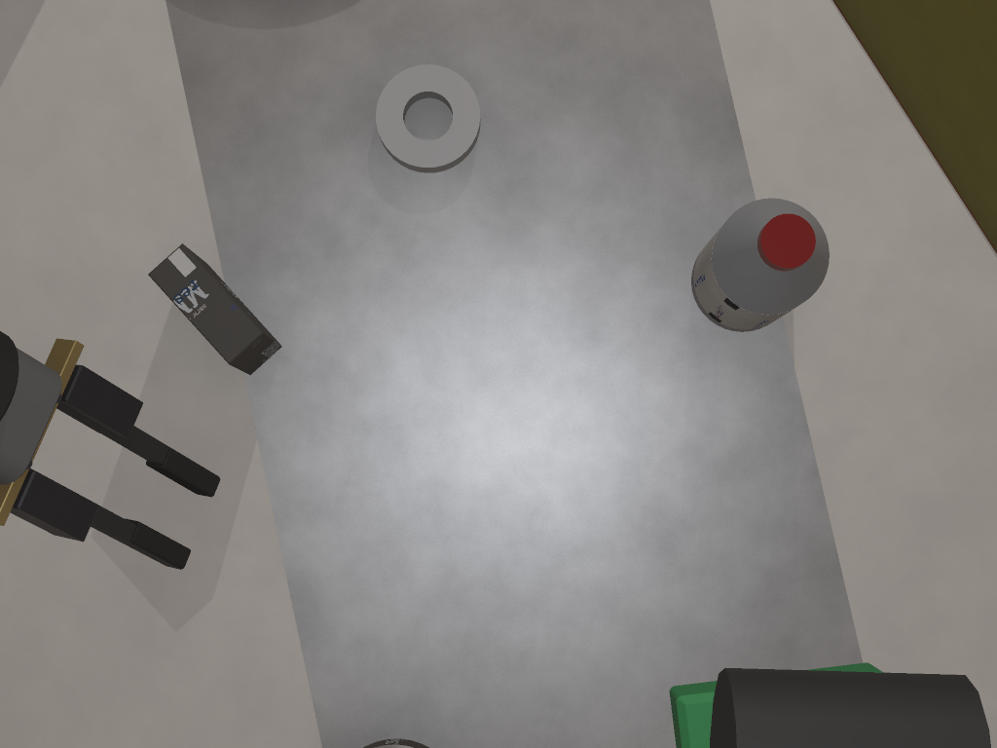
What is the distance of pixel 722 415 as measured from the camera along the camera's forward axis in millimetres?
1137

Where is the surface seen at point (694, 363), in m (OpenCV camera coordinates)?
(0.127, -0.007, 1.140)

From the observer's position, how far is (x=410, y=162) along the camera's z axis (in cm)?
112.9

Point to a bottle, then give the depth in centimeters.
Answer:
[760,265], 98.5 centimeters

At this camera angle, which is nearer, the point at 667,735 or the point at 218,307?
the point at 218,307

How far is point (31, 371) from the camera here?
81.5cm

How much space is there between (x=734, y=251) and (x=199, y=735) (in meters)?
0.458

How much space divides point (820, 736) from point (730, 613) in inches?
16.52

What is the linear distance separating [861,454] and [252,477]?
0.392 meters

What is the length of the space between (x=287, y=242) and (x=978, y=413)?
0.460 metres

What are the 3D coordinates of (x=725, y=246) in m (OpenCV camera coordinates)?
(0.130, -0.073, 1.009)

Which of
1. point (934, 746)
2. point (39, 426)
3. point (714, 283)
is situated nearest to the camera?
point (934, 746)

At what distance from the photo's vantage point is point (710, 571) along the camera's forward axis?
1.131m

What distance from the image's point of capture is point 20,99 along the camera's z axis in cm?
115.1

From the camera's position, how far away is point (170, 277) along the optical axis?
1049 mm

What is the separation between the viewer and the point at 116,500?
1.133 metres

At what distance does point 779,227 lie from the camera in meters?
0.963
